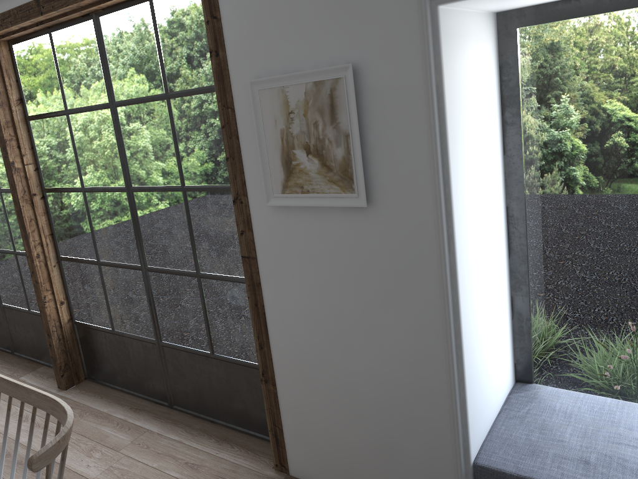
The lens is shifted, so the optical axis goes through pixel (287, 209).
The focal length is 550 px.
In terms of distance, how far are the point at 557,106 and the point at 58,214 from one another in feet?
8.94

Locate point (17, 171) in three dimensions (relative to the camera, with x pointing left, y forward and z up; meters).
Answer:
(1.59, 3.24, 0.23)

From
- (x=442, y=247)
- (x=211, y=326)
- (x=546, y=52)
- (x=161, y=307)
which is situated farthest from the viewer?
(x=161, y=307)

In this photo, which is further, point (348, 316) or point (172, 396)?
point (172, 396)

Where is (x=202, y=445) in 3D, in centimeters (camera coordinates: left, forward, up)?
(42, 274, -117)

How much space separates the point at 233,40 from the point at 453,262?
1114 mm

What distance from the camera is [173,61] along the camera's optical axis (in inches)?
96.2

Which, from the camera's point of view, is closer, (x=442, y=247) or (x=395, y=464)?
(x=442, y=247)

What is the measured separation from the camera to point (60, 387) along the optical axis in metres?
3.53

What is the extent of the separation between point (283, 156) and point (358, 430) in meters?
1.10

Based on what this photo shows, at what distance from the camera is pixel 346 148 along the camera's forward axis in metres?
1.84

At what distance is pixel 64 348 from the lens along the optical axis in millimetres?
3499

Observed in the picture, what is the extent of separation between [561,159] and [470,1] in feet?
2.57

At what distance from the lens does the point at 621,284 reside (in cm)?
202

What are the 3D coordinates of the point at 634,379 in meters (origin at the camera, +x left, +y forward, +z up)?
(-1.31, 2.07, -0.64)

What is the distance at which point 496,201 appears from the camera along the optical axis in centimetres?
208

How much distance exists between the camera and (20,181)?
3254 mm

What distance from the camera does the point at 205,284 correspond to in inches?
106

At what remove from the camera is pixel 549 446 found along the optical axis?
1903 millimetres

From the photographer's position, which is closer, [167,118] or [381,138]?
[381,138]

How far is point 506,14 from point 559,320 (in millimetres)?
1198

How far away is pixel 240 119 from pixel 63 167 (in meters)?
1.53

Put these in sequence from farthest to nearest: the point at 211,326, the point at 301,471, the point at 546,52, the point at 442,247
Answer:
the point at 211,326 → the point at 301,471 → the point at 546,52 → the point at 442,247
